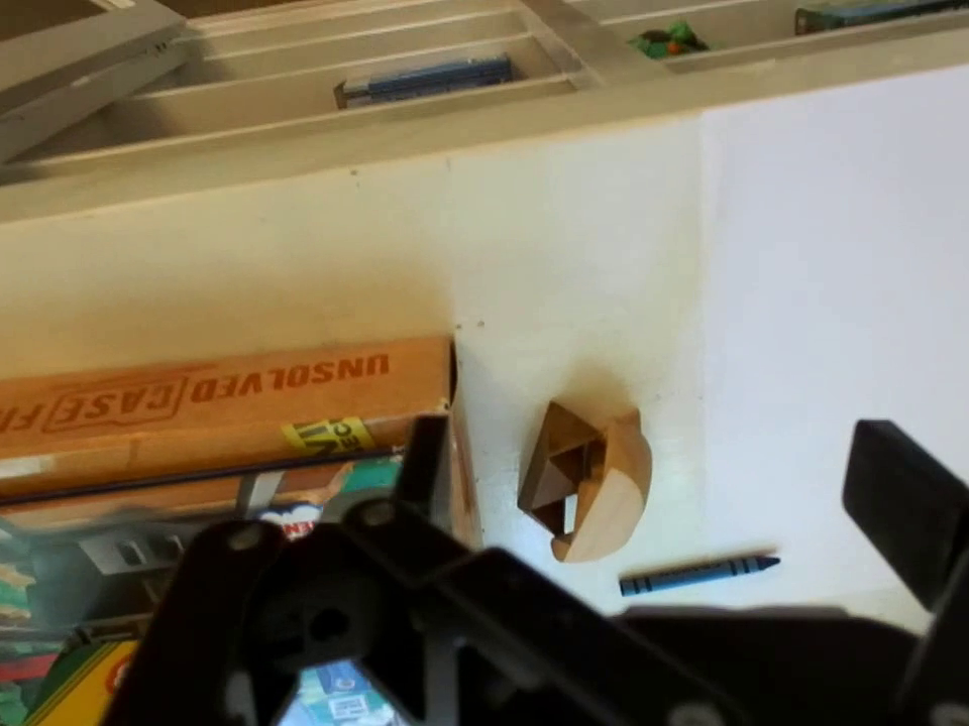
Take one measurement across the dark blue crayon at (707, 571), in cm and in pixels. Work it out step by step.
True size ≈ 8.6 cm
Endpoints: (620, 587), (779, 558)
Size in pixels = √((779 - 620)² + (587 - 558)²) = 162 px
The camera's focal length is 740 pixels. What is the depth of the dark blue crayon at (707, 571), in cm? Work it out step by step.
Depth = focal length · true size / size in pixels = 740 · 8.6 / 162 = 39.3 cm
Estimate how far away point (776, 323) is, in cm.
32.1
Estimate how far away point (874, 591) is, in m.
0.417
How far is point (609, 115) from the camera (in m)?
0.281
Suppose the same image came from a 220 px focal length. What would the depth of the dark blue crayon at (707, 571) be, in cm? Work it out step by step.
Depth = focal length · true size / size in pixels = 220 · 8.6 / 162 = 11.7 cm
